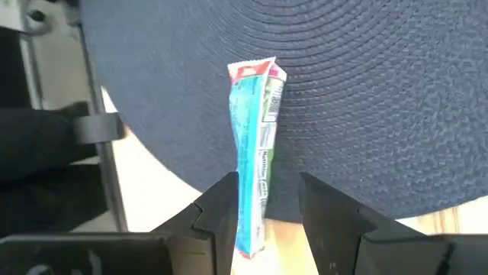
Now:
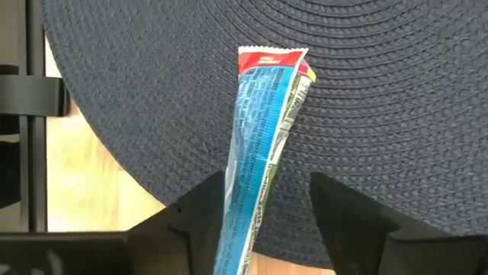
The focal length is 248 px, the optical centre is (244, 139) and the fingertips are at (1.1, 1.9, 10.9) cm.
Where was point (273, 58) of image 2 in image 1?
[252, 69]
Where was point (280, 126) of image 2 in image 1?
[264, 120]
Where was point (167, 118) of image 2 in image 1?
[190, 127]
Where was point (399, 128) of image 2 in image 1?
[368, 103]
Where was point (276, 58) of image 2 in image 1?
[254, 68]
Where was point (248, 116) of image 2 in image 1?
[239, 117]
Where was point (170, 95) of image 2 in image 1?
[189, 110]
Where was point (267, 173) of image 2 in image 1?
[264, 157]
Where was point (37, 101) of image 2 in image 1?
[104, 131]
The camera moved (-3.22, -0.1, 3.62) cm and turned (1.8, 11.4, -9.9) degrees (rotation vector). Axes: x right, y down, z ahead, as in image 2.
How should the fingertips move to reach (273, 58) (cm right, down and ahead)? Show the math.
Match in image 1: (252, 69)
Lens distortion: small
Without the rotation = (252, 69) rotated by (-1.8, -11.4, 9.9) degrees = (214, 75)
Parallax in x = 214 - 273 = -59 px
Pixels from centre = 214 - 244 = -30 px
Depth = (focal length · move right - pixels from centre · move ahead) / parallax = (248 · (-3.22) - (-30) · 3.62) / (-59) = (-798.56 - (-108.6)) / (-59) = -689.96 / (-59) = 11.7 cm
Right of the camera = (x - centre x) · depth / focal length = (273 - 244) · 11.7 / 248 = 1.4 cm
Down from the camera = (y - centre y) · depth / focal length = (58 - 139) · 11.7 / 248 = -3.8 cm
From the fingertips = (right, down, depth) - fingertips = (1.4, -3.8, 11.7) - (1.1, 1.9, 10.9) = (0.3, -5.7, 0.8) cm
Would closing now pinch that exact spot? no
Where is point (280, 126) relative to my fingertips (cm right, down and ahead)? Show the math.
Match in image 1: (264, 120)
Lens distortion: small
Without the rotation = (264, 120) rotated by (-1.8, -11.4, 9.9) degrees = (217, 127)
Parallax in x = 217 - 280 = -63 px
Pixels from centre = 217 - 244 = -27 px
Depth = (focal length · move right - pixels from centre · move ahead) / parallax = (248 · (-3.22) - (-27) · 3.62) / (-63) = (-798.56 - (-97.74)) / (-63) = -700.82 / (-63) = 11.1 cm
Right of the camera = (x - centre x) · depth / focal length = (280 - 244) · 11.1 / 248 = 1.6 cm
Down from the camera = (y - centre y) · depth / focal length = (126 - 139) · 11.1 / 248 = -0.6 cm
From the fingertips = (right, down, depth) - fingertips = (1.6, -0.6, 11.1) - (1.1, 1.9, 10.9) = (0.5, -2.5, 0.2) cm
Would closing now pinch that exact spot? no
